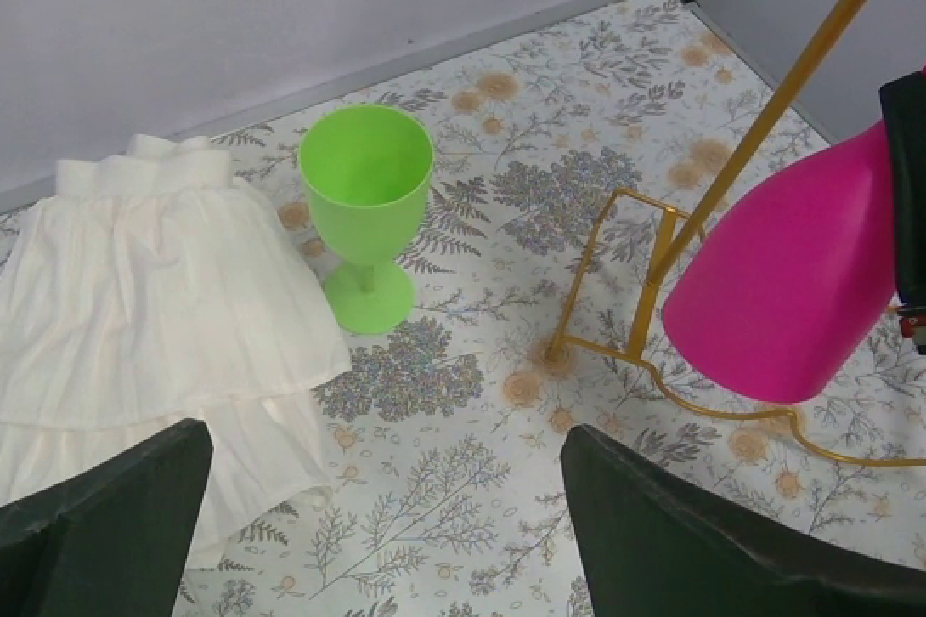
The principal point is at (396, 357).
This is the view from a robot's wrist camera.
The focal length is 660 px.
Tell me where the lime green goblet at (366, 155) is, measured from the fingertips: x, y, z in cm, camera axes x right, y down, z forward.
-1.6, -15.4, 29.6

